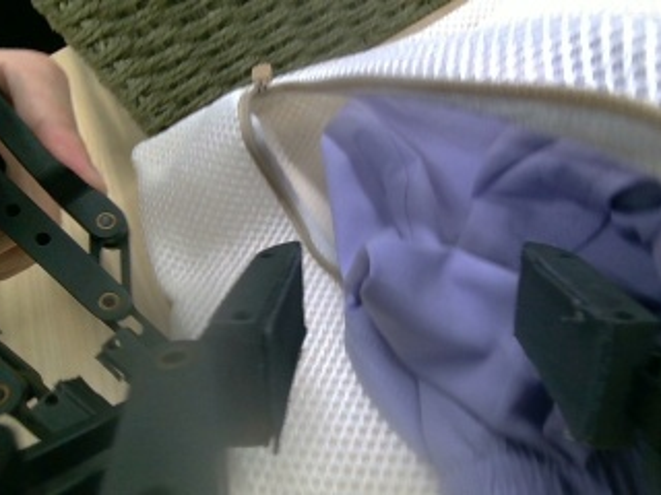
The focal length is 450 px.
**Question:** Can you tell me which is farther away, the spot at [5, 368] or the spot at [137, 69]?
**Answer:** the spot at [137, 69]

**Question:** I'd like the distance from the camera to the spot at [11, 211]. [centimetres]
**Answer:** Roughly 12.7 cm.

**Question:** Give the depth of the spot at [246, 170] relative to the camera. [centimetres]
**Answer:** It's about 21.0 cm away.

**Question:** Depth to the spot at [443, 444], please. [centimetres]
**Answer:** 10.4 cm, roughly.

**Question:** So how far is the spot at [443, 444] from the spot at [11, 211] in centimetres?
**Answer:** About 12.7 cm, straight-line.

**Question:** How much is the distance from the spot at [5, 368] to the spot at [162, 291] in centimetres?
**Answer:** roughly 9.3 cm

